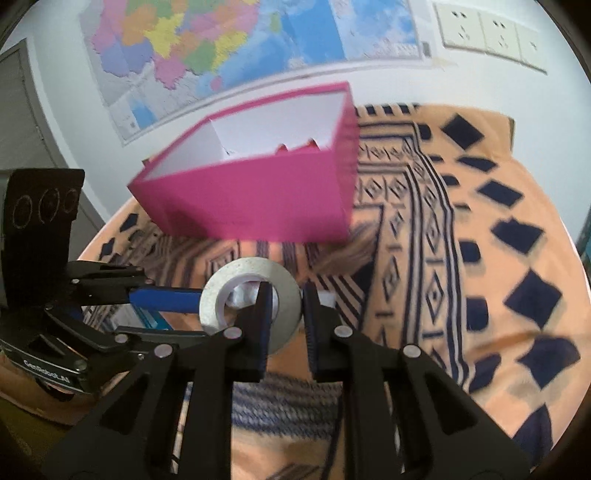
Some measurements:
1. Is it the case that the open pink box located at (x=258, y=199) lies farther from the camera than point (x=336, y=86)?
no
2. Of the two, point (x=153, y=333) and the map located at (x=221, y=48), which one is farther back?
the map located at (x=221, y=48)
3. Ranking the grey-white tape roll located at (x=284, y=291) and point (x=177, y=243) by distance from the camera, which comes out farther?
point (x=177, y=243)
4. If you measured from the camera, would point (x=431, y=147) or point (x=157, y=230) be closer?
point (x=431, y=147)
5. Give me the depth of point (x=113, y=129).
59.2 centimetres
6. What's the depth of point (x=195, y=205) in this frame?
24.1 centimetres
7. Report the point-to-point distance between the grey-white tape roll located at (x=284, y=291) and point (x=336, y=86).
32.7 centimetres
